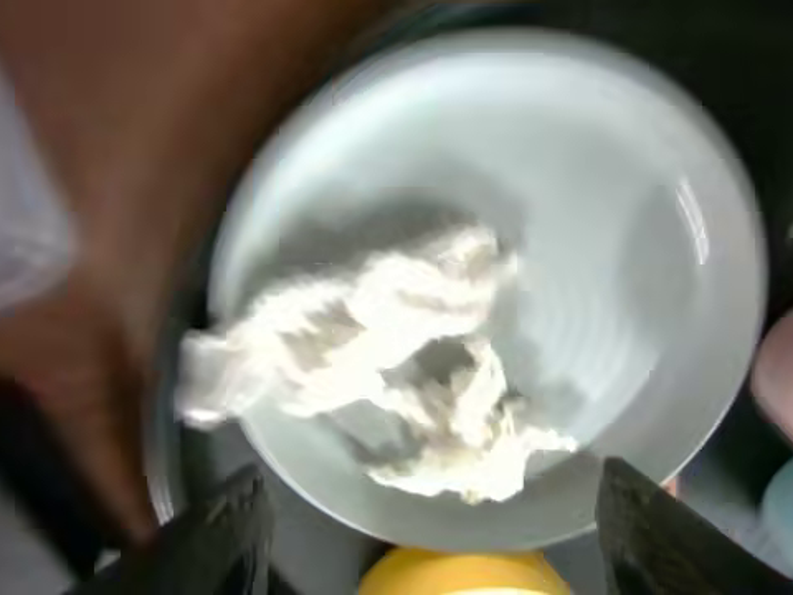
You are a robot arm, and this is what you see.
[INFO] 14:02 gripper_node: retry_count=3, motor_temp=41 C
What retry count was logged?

The logged retry count was 3.

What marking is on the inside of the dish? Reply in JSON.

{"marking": "faint concentric rings"}

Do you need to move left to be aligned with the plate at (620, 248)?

nope

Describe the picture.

A blurry close-up shows crumpled white tissues in a round white dish, with a yellow object below it and dark gripper fingers at the bottom corners.

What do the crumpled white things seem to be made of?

Tissue paper

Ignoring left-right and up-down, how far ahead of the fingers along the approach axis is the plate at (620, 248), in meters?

0.124

